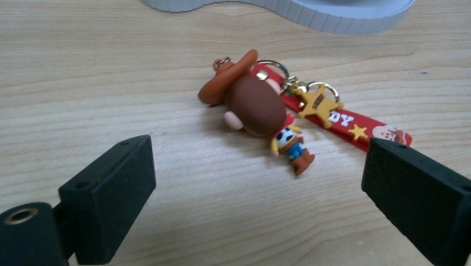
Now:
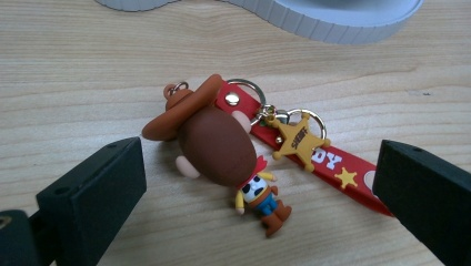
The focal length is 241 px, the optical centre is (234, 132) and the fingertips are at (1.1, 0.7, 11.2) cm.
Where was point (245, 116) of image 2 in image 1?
[276, 82]
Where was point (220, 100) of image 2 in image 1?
[253, 75]
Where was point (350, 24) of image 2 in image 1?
[355, 17]
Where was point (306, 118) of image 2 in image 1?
[322, 87]
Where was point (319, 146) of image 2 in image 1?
[334, 109]
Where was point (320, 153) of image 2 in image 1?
[335, 115]
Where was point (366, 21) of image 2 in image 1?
[368, 14]
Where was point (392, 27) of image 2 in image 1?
[391, 18]
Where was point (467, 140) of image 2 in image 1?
[460, 108]
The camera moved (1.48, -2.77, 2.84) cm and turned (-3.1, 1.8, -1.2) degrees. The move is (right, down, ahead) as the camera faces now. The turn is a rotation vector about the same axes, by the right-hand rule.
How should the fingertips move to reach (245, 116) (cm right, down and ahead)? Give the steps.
Same point in image 1: (276, 82)
Lens distortion: small
Without the rotation = (276, 82) rotated by (3.1, -1.8, 1.2) degrees = (270, 69)
Parallax in y = 69 - 116 = -47 px
Pixels from centre = 69 - 132 = -63 px
Depth = (focal length * move down - pixels from centre * move ahead) / parallax = (241 * (-2.77) - (-63) * 2.84) / (-47) = (-667.57 - (-178.92)) / (-47) = -488.65 / (-47) = 10.4 cm
Right of the camera = (x - centre x) * depth / focal length = (245 - 234) * 10.4 / 241 = 0.5 cm
Down from the camera = (y - centre y) * depth / focal length = (116 - 132) * 10.4 / 241 = -0.7 cm
Offset = (right, down, depth) - fingertips = (0.5, -0.7, 10.4) - (1.1, 0.7, 11.2) = (-0.6, -1.4, -0.8) cm
Between the fingers? maybe
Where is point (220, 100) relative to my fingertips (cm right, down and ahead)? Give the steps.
Same point in image 1: (253, 75)
Lens distortion: small
Without the rotation = (253, 75) rotated by (3.1, -1.8, 1.2) degrees = (247, 62)
Parallax in y = 62 - 100 = -38 px
Pixels from centre = 62 - 132 = -70 px
Depth = (focal length * move down - pixels from centre * move ahead) / parallax = (241 * (-2.77) - (-70) * 2.84) / (-38) = (-667.57 - (-198.8)) / (-38) = -468.77 / (-38) = 12.3 cm
Right of the camera = (x - centre x) * depth / focal length = (220 - 234) * 12.3 / 241 = -0.7 cm
Down from the camera = (y - centre y) * depth / focal length = (100 - 132) * 12.3 / 241 = -1.6 cm
Offset = (right, down, depth) - fingertips = (-0.7, -1.6, 12.3) - (1.1, 0.7, 11.2) = (-1.8, -2.3, 1.1) cm
Between the fingers? no
